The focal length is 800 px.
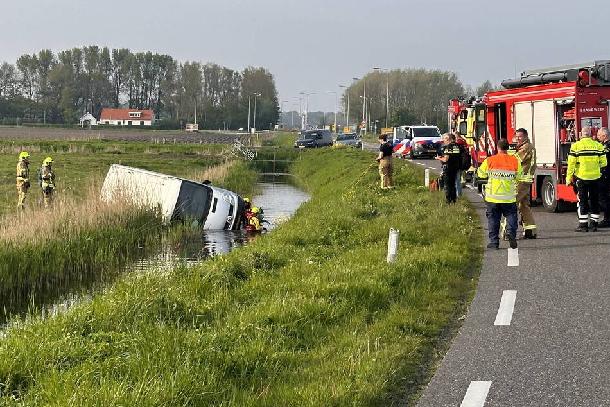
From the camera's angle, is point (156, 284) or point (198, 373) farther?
point (156, 284)

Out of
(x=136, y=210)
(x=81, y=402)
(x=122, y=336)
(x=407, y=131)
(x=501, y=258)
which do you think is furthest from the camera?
(x=407, y=131)

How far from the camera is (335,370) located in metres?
5.95

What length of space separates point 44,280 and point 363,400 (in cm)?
986

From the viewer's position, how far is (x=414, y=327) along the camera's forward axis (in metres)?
7.35

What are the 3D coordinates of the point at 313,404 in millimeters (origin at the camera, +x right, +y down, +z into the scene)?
(56, 1291, 5140)

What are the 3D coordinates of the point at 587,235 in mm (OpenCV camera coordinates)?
(4715, 530, 13393)

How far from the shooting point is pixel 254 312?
7.61 m

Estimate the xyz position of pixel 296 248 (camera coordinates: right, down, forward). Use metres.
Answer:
(-0.14, 0.72, 12.84)

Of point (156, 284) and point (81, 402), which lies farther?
point (156, 284)

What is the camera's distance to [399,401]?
550cm

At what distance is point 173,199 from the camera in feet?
69.5

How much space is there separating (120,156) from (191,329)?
141 feet

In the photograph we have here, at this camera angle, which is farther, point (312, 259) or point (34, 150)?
point (34, 150)

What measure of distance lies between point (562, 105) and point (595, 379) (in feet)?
38.2

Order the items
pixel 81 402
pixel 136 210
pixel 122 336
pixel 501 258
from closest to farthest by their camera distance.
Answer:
pixel 81 402
pixel 122 336
pixel 501 258
pixel 136 210

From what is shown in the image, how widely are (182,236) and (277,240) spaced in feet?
20.0

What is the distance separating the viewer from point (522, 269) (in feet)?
33.9

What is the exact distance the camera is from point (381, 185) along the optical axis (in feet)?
75.8

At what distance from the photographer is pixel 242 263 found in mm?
11049

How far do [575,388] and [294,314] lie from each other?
9.00ft

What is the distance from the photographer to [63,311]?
908 centimetres

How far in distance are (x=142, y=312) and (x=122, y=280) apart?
2.98 m
